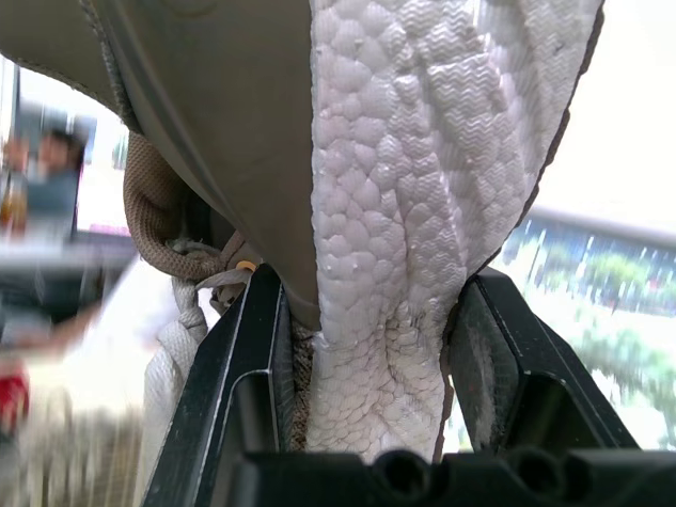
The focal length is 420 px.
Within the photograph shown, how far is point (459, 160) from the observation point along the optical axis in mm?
64

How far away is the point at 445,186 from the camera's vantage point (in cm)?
6.5

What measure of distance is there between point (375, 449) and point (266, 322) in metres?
0.050

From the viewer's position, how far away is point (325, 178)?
6.1cm

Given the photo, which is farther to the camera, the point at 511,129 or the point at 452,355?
the point at 452,355

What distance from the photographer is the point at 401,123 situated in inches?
2.37

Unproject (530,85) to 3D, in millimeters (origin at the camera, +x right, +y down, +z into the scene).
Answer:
(30, -26, 65)

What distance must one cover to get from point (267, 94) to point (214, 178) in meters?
0.017

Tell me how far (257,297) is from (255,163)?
24 mm

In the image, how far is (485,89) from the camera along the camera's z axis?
0.061 metres

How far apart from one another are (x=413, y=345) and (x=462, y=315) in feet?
0.037

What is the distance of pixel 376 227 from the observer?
6.5 cm

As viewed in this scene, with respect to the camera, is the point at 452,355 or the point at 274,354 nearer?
the point at 274,354

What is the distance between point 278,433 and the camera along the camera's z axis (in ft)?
0.244

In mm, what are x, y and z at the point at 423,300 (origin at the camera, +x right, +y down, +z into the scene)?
(16, 9, 78)

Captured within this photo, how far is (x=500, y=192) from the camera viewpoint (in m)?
0.069

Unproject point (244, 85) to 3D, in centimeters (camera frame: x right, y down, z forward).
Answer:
(-1.4, -2.5, 6.3)

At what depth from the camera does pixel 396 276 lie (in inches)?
2.83

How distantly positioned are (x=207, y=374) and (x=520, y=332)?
0.050m

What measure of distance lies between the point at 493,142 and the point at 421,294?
2.9 centimetres
